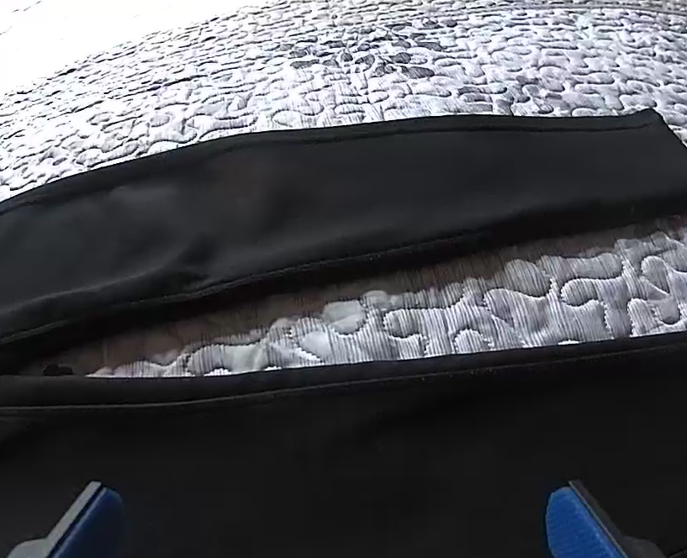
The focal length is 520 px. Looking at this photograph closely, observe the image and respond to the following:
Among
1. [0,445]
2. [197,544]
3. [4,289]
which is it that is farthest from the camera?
[4,289]

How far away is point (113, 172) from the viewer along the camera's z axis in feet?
1.18

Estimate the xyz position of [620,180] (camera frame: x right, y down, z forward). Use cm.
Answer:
(17.1, -6.6, 28.6)

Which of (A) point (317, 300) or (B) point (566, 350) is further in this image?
(A) point (317, 300)

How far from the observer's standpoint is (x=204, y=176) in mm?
334

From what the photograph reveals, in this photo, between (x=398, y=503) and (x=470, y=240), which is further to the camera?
(x=470, y=240)

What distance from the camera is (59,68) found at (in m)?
0.59

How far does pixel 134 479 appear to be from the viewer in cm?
21.6

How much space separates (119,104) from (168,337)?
30.5cm

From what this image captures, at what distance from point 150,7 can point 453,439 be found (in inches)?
29.89

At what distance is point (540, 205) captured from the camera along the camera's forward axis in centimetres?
28.0

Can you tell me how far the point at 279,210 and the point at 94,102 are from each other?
1.033 feet

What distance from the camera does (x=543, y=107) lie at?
0.36 meters

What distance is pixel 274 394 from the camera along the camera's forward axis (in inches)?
9.22

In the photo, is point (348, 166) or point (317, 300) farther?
point (348, 166)

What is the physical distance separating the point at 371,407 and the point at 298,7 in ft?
1.69

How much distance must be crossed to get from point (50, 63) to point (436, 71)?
1.804 feet

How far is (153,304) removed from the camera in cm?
26.9

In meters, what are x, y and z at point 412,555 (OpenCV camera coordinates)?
(0.029, 0.111, 0.187)

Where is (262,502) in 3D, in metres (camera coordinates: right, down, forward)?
(-0.035, 0.095, 0.206)

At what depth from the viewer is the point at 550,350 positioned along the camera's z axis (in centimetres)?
23.2

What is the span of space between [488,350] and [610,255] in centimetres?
10.1

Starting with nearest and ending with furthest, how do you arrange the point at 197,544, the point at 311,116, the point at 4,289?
the point at 197,544, the point at 4,289, the point at 311,116
